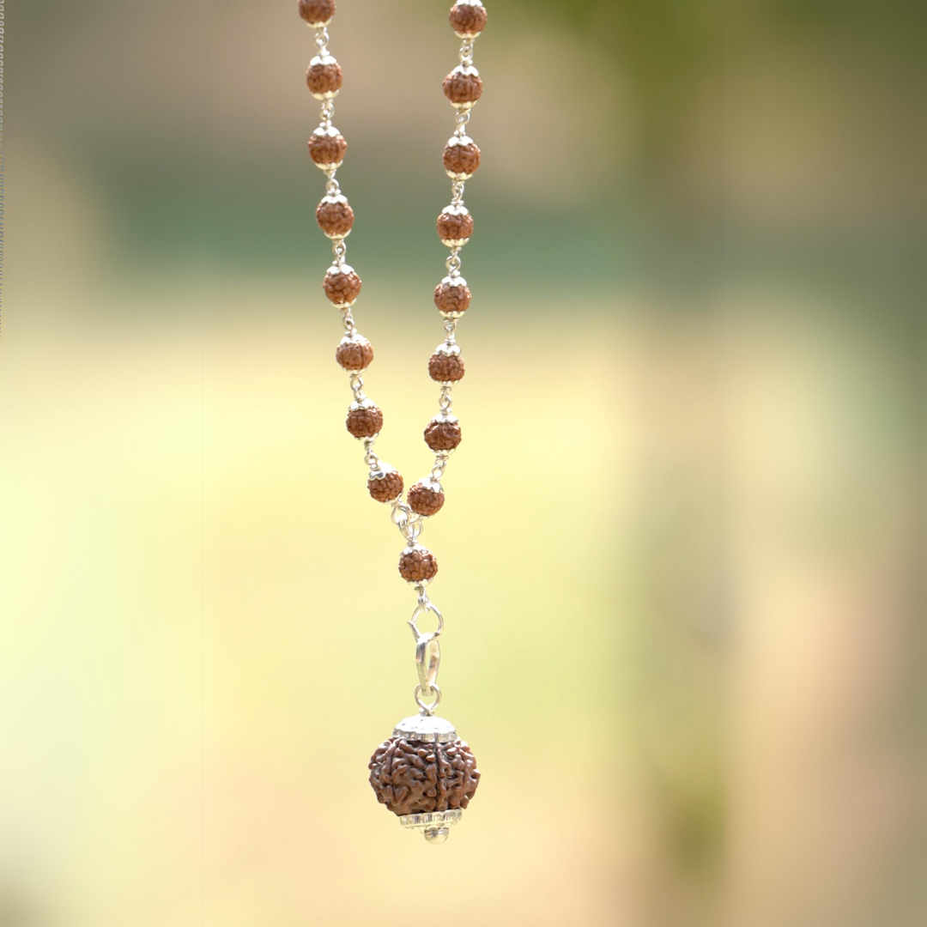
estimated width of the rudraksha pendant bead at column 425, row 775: 2 cm
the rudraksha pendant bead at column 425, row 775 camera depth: 33 cm
